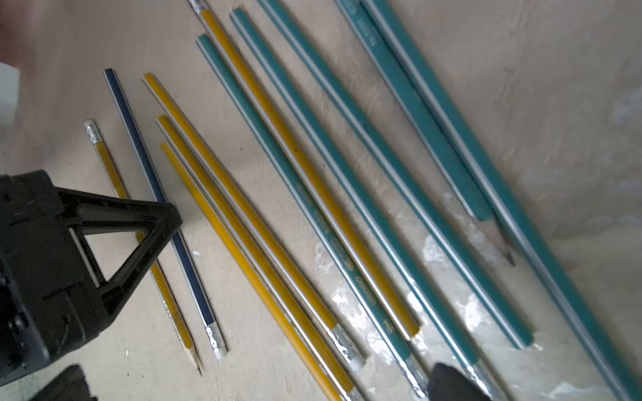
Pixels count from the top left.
Q1. Is the spot at (301, 340) farther from the camera than the spot at (139, 324), or is it the other way around? Answer in a sentence.
A1. Seen from the camera, of the spot at (301, 340) and the spot at (139, 324) the further one is the spot at (139, 324).

Q2. camera to the spot at (132, 318) distance pls
Answer in a sentence.
A2. Relative to the camera, the spot at (132, 318) sits at a depth of 25.5 cm.

Q3. Let me know the depth of the spot at (485, 383). Answer in a sentence.
A3. The distance between the lens and the spot at (485, 383) is 14.3 cm.

